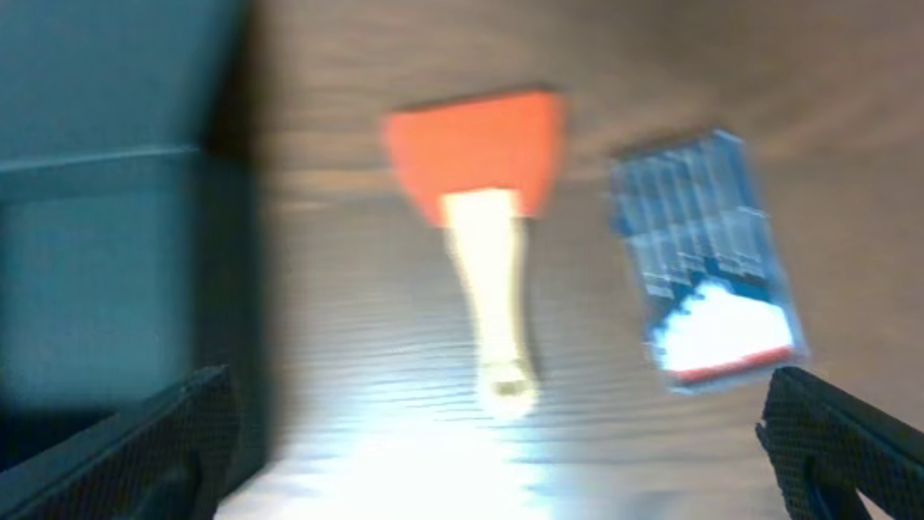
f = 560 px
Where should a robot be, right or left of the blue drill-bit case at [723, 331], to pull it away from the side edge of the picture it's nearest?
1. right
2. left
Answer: 2
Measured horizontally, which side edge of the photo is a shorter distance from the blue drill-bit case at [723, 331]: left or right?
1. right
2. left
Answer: 1
